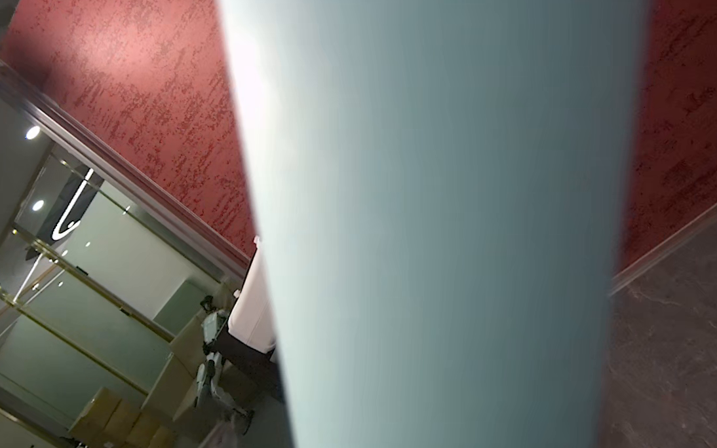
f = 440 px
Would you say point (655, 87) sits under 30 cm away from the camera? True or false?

False.

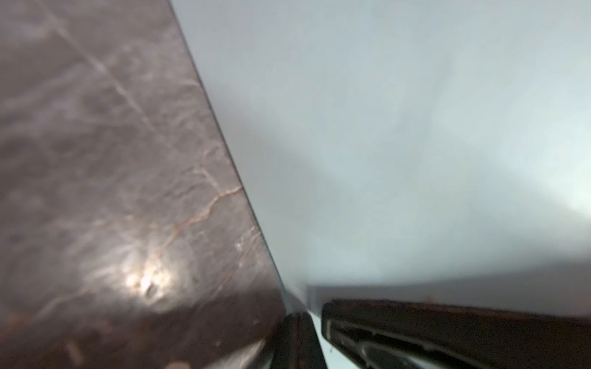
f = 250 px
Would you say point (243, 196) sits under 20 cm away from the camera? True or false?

True.

